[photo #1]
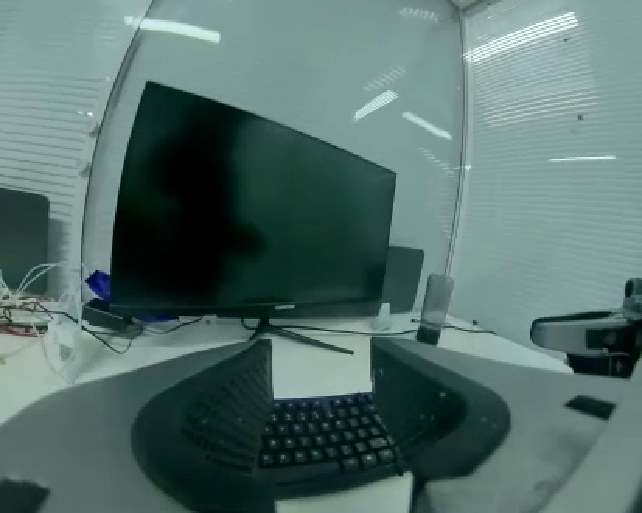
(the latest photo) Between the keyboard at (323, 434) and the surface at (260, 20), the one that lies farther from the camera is the surface at (260, 20).
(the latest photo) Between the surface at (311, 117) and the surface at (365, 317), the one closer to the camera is the surface at (311, 117).
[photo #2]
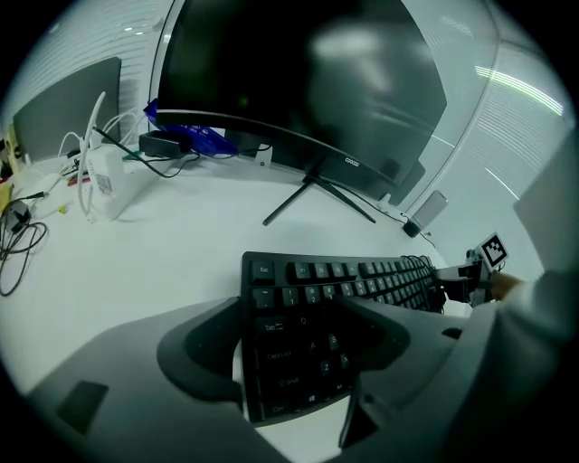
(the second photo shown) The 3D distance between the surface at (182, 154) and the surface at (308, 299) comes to 29.1cm.
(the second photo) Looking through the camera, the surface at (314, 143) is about 18.4cm away.
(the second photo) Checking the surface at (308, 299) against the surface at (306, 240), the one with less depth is the surface at (308, 299).
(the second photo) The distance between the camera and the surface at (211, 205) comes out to 18.6cm.
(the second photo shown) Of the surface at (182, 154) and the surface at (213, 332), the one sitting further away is the surface at (182, 154).
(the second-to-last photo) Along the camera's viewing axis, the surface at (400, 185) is 78.6cm out.
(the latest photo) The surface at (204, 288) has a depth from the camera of 11.3cm.
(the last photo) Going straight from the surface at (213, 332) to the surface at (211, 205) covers 17.2cm.
